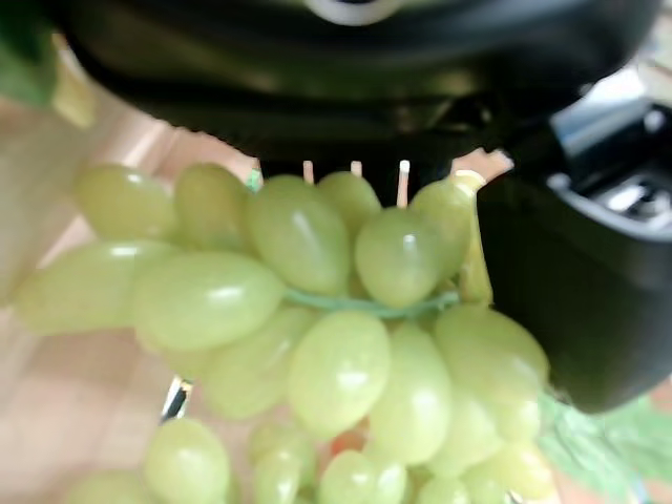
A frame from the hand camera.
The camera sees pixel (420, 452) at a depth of 6.8 cm.
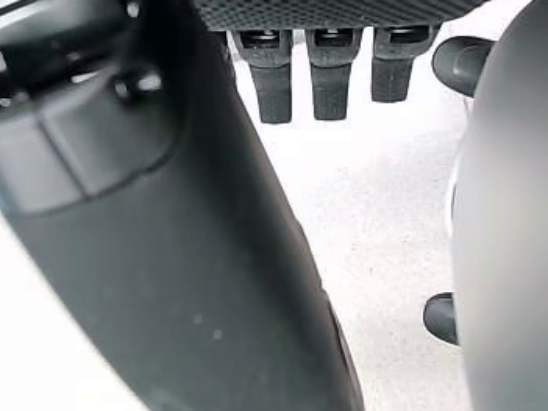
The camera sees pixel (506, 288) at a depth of 9.8 cm.
